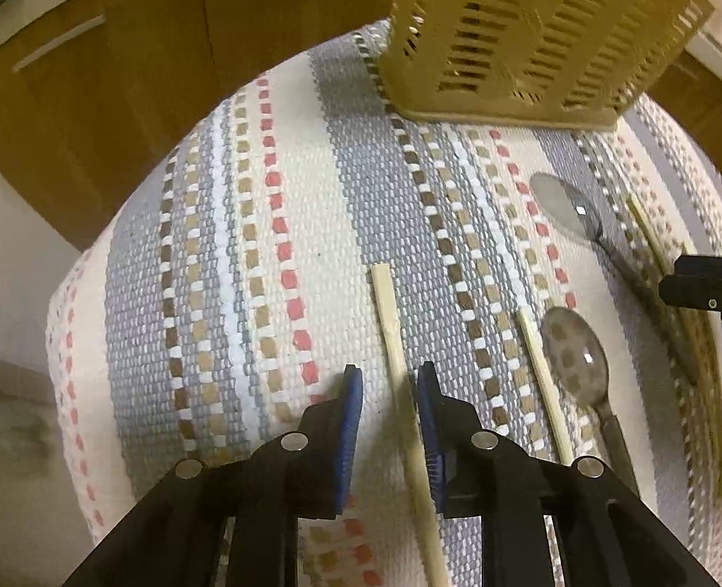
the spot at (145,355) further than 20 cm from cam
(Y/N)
N.

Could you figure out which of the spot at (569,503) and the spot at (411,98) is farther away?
spot at (411,98)

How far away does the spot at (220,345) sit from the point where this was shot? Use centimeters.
13

